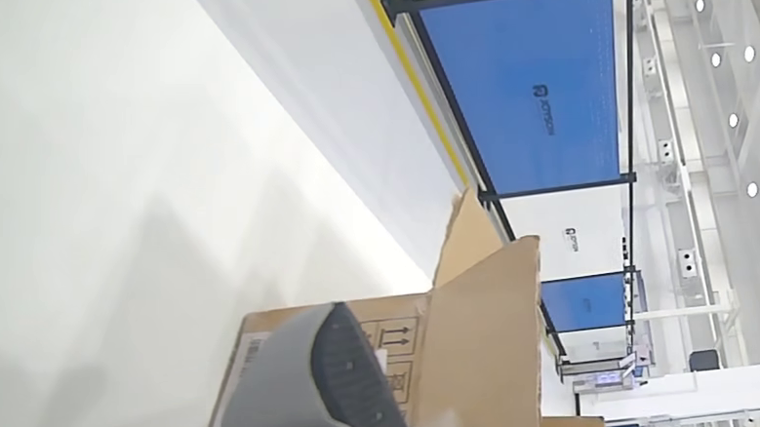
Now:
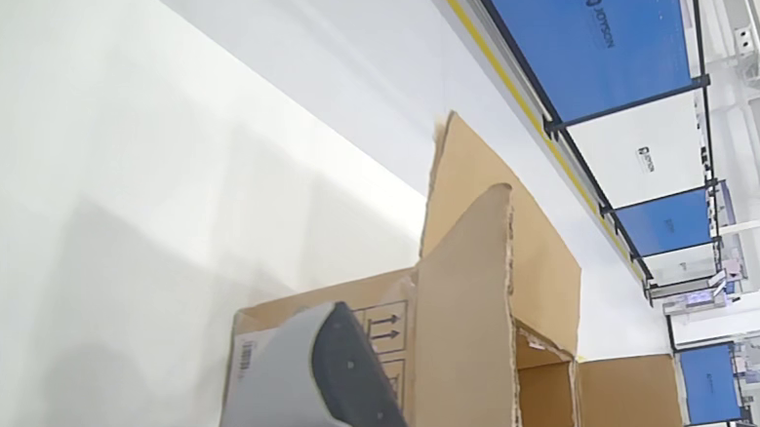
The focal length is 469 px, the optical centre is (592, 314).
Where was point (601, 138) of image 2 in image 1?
[532, 214]
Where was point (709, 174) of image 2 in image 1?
[628, 262]
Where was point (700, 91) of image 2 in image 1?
[626, 186]
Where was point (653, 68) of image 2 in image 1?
[586, 160]
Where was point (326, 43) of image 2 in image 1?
[283, 80]
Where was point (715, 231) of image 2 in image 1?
[629, 315]
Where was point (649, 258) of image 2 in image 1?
[564, 334]
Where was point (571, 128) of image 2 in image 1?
[504, 200]
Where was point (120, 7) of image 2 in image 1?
[172, 5]
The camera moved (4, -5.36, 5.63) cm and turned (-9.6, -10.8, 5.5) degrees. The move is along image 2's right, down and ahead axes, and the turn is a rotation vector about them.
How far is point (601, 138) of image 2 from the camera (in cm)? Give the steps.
Match in image 1: (532, 214)
Lens distortion: small
With the camera's turn undone = (532, 214) rotated by (9.6, 10.8, -5.5) degrees = (606, 131)
Disparity in y = 131 - 138 = -7 px, too small to triangulate
Estimated depth ~ 344.4 cm
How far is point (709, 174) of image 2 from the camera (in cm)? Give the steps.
Match in image 1: (628, 262)
Lens distortion: small
With the camera's turn undone = (628, 262) rotated by (9.6, 10.8, -5.5) degrees = (713, 169)
Disparity in y = 169 - 174 = -5 px, too small to triangulate
Estimated depth ~ 399.0 cm
